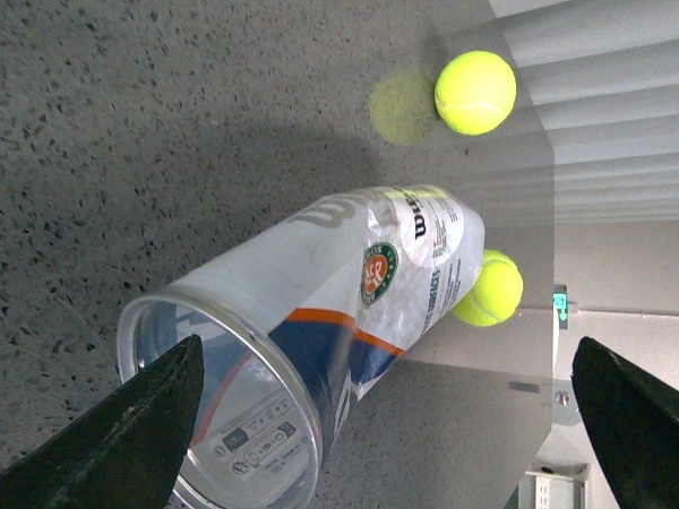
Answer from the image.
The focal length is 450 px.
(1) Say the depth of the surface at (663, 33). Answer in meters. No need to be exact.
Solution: 0.61 m
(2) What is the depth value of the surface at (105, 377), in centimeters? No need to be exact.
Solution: 14 cm
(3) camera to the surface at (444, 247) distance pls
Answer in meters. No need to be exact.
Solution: 0.22 m
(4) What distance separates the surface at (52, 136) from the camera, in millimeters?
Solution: 130 mm
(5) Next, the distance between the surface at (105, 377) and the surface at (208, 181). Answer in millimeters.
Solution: 81 mm
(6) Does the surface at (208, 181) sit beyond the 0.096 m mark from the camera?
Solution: yep
